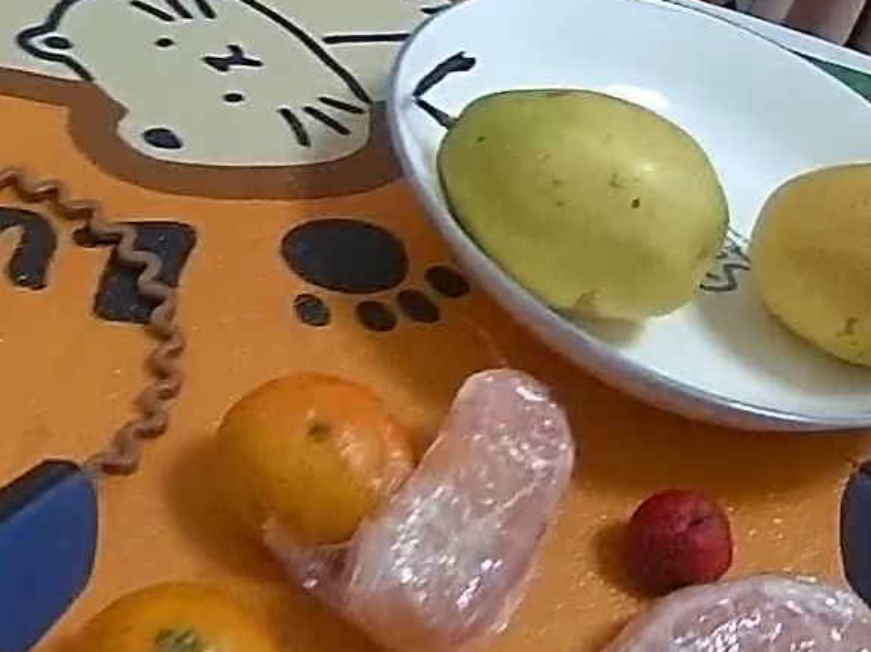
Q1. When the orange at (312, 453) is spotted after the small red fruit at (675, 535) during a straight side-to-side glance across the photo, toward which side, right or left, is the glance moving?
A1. left

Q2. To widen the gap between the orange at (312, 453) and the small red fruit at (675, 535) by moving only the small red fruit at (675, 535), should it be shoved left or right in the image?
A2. right

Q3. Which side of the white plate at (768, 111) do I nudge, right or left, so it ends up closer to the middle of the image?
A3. right

